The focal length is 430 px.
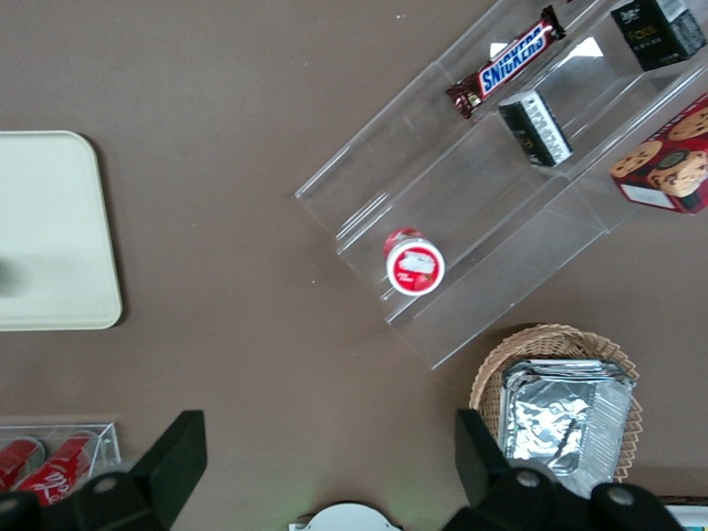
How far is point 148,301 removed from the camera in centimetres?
59.3

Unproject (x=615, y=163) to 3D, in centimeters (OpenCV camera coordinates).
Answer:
(24.9, -10.0, 41.0)

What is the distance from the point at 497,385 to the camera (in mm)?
568

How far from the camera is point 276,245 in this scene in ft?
1.885

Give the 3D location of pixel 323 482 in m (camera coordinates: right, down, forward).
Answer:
(-0.057, 0.347, 0.679)

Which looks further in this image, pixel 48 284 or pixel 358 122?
pixel 48 284

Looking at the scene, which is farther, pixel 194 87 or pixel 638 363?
pixel 638 363

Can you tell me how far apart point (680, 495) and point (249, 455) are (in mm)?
704

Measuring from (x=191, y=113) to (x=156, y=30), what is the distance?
10.0 cm

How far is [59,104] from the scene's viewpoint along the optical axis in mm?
523

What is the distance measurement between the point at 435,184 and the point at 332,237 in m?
0.152

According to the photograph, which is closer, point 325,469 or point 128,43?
point 128,43

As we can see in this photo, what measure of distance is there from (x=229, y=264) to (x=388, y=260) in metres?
0.265

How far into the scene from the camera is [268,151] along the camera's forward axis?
1.777ft

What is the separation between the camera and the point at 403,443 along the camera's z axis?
661 millimetres

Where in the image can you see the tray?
[50, 233]

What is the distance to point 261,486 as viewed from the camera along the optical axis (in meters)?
0.679

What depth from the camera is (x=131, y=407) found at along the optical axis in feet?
2.092
